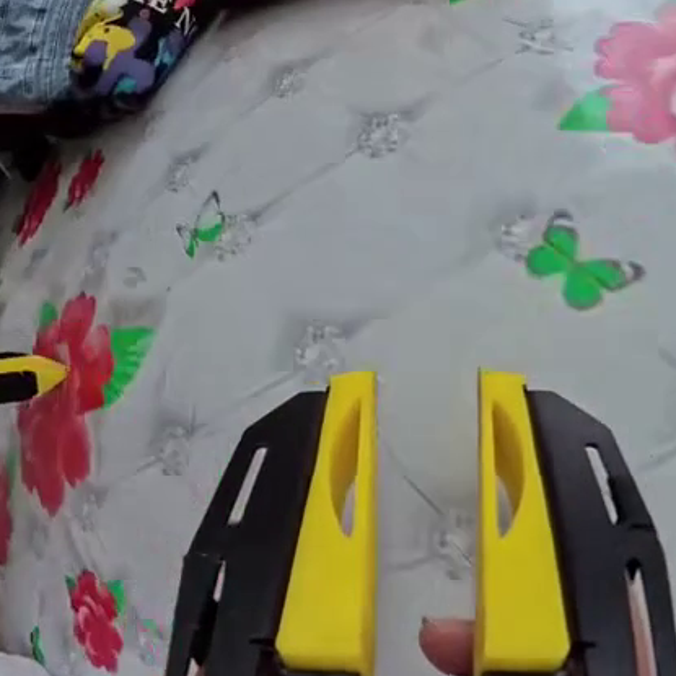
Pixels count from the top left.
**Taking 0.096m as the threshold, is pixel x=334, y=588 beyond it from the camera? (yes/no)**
no

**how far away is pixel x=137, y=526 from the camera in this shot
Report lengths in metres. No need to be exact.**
0.34m

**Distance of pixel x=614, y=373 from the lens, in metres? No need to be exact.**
0.19m

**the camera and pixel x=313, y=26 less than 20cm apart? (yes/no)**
no

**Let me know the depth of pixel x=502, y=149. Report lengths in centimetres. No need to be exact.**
26cm

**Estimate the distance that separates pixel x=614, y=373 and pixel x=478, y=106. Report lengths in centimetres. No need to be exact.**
19cm

